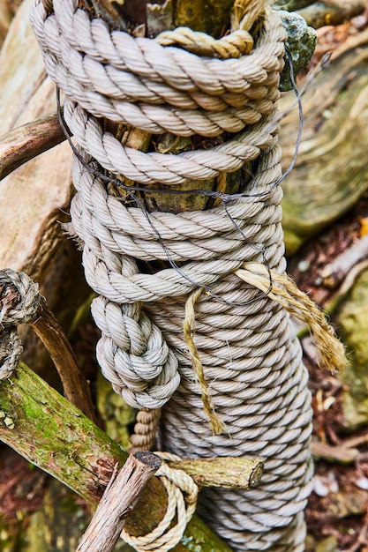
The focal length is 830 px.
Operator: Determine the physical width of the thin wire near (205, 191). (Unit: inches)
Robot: 6.7 inches
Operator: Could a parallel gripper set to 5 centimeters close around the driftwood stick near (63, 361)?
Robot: Yes
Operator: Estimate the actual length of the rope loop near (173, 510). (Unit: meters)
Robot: 0.086 meters
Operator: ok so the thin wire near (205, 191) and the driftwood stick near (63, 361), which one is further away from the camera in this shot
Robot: The driftwood stick
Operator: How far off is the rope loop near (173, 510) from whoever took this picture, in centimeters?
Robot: 74.9 centimeters
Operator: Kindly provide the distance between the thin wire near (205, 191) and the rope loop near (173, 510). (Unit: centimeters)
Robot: 29.3 centimeters
